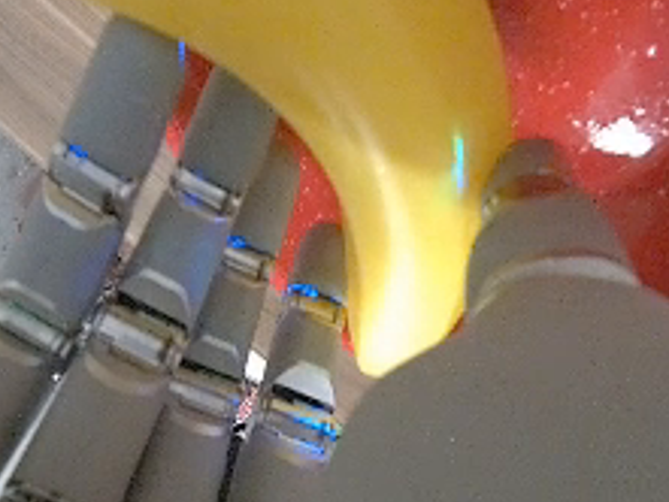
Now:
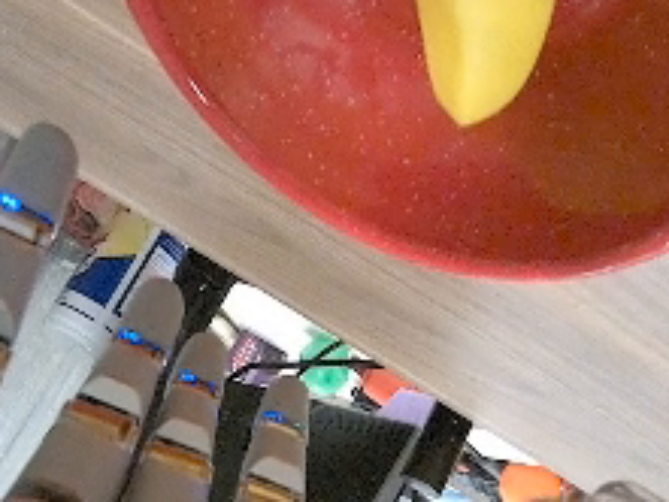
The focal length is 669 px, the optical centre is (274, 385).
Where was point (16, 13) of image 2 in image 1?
[63, 62]
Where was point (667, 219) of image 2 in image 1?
moved
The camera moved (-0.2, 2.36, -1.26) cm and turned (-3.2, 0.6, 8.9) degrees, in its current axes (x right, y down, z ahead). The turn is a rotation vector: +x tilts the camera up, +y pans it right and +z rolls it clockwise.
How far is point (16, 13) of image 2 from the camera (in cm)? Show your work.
Match in image 1: (63, 62)
Lens distortion: small, but non-square pixels can throw off triangulation
Estimated depth: about 32.8 cm
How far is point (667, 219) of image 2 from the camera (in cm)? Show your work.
Match in image 1: it moved, so can't triangulate
Estimated depth: about 15.0 cm
